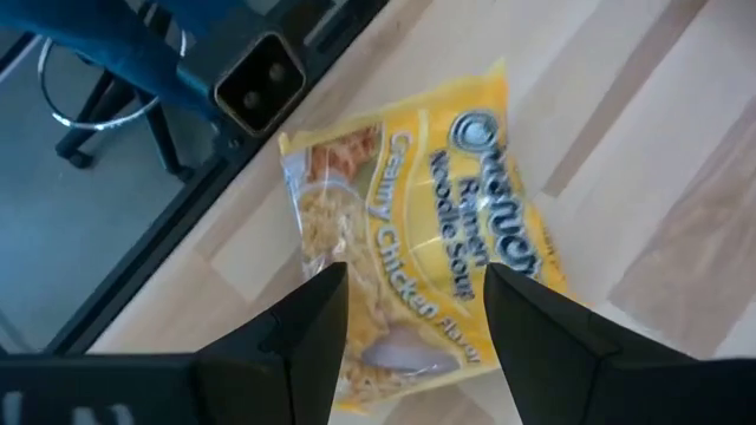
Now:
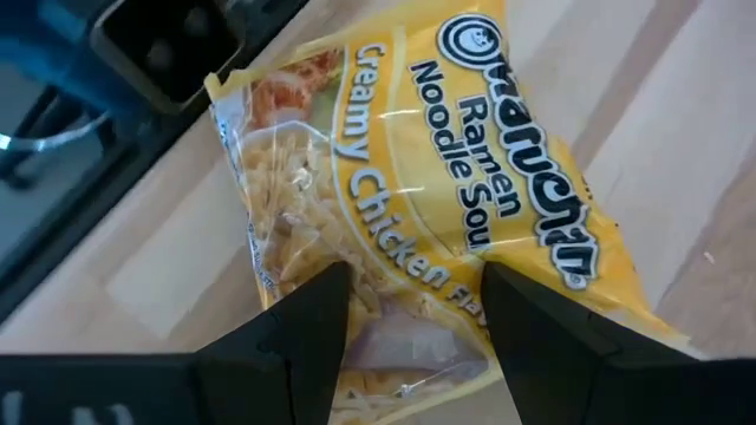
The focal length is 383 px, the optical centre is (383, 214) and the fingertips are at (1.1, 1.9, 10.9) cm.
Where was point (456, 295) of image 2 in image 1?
[443, 322]
